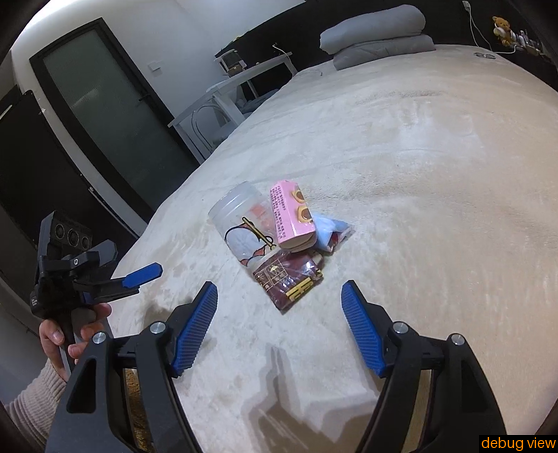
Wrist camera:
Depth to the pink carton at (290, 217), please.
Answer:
around 0.189 metres
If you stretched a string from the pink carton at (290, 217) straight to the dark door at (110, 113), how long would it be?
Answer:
around 1.618 metres
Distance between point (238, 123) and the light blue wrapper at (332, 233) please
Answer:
around 1.078 metres
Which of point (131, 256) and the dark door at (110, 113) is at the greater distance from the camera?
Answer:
the dark door at (110, 113)
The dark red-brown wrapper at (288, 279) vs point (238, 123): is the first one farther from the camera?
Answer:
no
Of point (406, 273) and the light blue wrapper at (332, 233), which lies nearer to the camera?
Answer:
point (406, 273)
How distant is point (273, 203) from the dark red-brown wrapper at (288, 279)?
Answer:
around 0.071 metres
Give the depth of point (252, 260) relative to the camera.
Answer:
around 0.214 metres
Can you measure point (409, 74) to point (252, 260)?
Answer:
around 0.643 metres
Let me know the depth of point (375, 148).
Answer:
around 0.278 metres
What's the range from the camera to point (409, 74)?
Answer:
around 0.415 metres
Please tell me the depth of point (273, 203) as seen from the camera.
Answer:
around 0.205 metres
